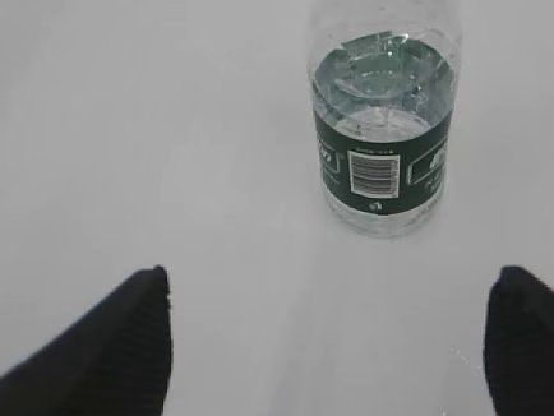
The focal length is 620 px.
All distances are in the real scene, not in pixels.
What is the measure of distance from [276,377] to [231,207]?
3.65 inches

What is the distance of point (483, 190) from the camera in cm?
31.6

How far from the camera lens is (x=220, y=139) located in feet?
1.174

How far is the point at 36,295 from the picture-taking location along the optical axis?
32.1cm

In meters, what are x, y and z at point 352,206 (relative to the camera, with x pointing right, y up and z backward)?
(0.035, 0.001, -0.290)

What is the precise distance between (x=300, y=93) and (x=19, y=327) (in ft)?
0.624

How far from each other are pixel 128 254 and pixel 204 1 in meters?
0.194

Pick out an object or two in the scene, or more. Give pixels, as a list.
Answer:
- Nongfu Spring water bottle (384, 68)

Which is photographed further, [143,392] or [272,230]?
[272,230]

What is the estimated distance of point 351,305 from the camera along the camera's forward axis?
0.293 m

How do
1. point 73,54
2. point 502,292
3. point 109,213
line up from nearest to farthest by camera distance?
1. point 502,292
2. point 109,213
3. point 73,54

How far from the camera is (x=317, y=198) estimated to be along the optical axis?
328 millimetres

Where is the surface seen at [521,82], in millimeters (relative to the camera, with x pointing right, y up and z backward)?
(142, 73, -351)

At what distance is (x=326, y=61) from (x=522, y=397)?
15.8cm

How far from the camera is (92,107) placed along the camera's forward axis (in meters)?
0.385

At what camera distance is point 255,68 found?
0.385m

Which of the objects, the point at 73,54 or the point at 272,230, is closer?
the point at 272,230

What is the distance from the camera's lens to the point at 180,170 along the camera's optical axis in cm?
35.0
